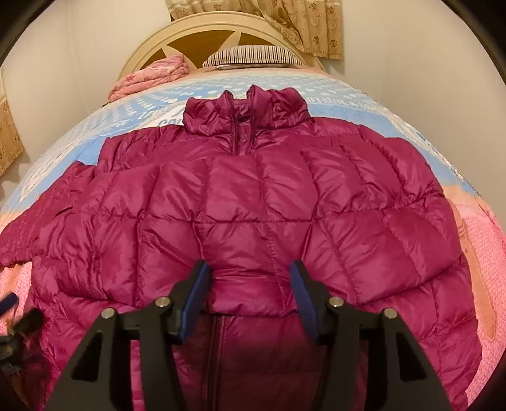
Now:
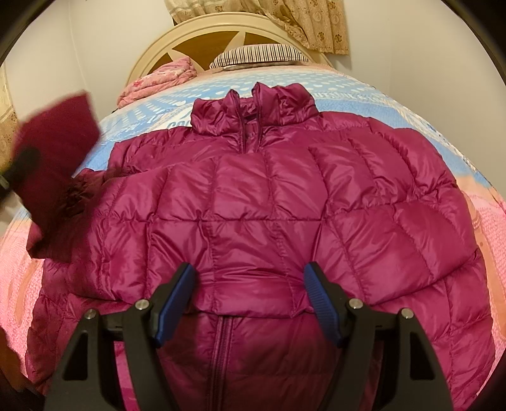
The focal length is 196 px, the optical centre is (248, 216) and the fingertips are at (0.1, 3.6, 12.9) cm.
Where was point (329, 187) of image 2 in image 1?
[320, 189]
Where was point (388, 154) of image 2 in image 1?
[378, 161]
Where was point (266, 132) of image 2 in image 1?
[258, 135]
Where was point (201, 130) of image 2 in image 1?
[193, 129]
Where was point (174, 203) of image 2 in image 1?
[166, 201]
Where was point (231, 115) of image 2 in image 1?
[224, 116]
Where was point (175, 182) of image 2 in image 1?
[167, 180]
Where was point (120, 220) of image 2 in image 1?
[110, 216]
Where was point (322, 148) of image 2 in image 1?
[314, 152]
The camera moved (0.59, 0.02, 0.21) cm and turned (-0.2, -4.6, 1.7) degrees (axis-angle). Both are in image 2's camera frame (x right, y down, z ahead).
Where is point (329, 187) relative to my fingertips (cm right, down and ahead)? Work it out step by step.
Match in image 1: (320, 189)
Lens distortion: small
Without the rotation = (320, 189) rotated by (0.2, 4.6, -1.7) degrees = (338, 185)
Disparity in x = 338 − 329 = 9 px, too small to triangulate
Estimated depth ≈ 13.7 cm
Right of the camera ≈ 6.1 cm
Down from the camera ≈ -2.2 cm
From the fingertips = (right, down, depth) − fingertips = (6.1, -2.2, 13.7) − (0.1, 3.6, 12.9) = (6.0, -5.8, 0.8) cm
If I closed now, would that point be between the fingertips? no
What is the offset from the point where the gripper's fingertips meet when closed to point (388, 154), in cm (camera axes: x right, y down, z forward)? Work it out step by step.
Match in image 1: (378, 161)
Lens distortion: too large to triangulate
Estimated depth ≈ 14.0 cm
Right of the camera ≈ 13.0 cm
Down from the camera ≈ -5.8 cm
From the fingertips = (right, down, depth) − fingertips = (13.0, -5.8, 14.0) − (0.1, 3.6, 12.9) = (12.9, -9.4, 1.1) cm
If I closed now, would that point be between the fingertips? no
